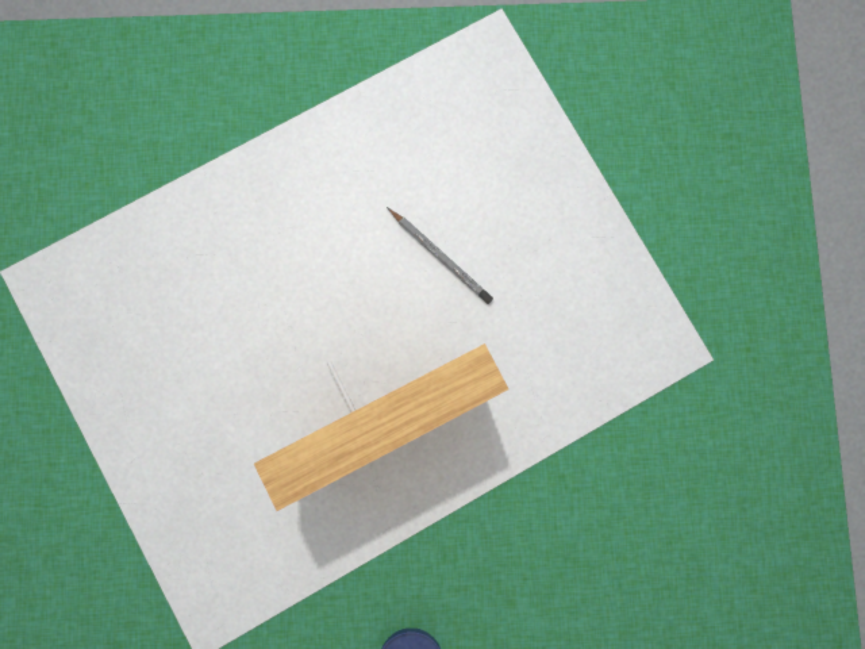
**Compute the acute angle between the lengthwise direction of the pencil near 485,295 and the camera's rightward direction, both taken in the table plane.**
~43 deg.

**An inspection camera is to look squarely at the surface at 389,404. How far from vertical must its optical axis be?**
~0 deg.

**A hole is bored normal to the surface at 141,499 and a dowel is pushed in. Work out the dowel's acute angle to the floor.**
~90 deg.

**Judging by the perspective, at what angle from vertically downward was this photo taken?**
~6 deg.

